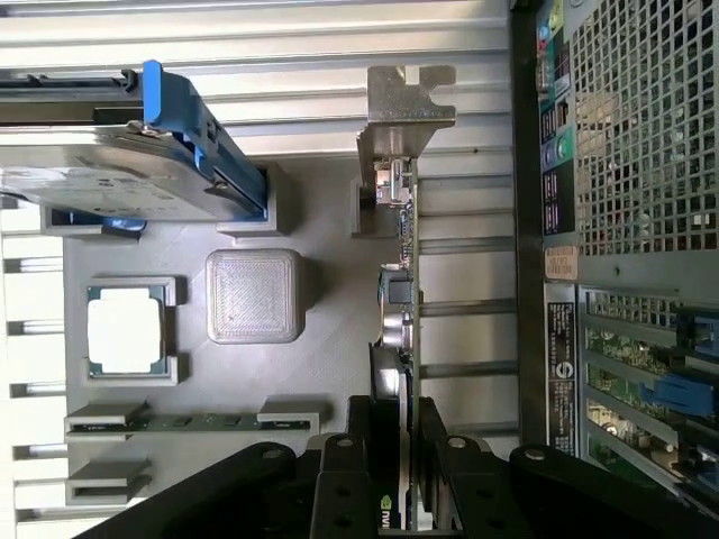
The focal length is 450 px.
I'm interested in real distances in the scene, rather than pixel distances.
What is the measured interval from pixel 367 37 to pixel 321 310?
172 millimetres

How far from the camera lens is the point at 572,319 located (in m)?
0.258

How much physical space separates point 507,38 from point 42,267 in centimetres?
32.3

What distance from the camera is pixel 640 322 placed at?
0.204m

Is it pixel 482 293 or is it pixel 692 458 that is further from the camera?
pixel 482 293

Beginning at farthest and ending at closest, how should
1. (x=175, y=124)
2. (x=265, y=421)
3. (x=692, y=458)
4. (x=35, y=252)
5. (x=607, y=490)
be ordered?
1. (x=35, y=252)
2. (x=265, y=421)
3. (x=692, y=458)
4. (x=175, y=124)
5. (x=607, y=490)

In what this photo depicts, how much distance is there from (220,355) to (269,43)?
7.70 inches

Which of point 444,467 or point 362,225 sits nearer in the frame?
point 444,467

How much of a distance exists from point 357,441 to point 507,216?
0.659 ft

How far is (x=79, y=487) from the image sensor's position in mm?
250

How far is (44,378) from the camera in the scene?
0.902 feet

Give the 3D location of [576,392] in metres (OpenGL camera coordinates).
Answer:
(0.127, -0.069, -0.259)

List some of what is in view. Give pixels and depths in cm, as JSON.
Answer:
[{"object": "gpu", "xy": [401, 304], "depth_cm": 17.0}, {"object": "grey tray", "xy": [327, 383], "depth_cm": 27.2}]

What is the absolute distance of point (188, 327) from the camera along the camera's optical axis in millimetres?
268

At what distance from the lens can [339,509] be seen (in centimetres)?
8.2

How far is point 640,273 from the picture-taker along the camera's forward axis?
169 millimetres

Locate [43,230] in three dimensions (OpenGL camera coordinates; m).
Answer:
(-0.167, 0.023, -0.231)

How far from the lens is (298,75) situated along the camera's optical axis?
0.903ft
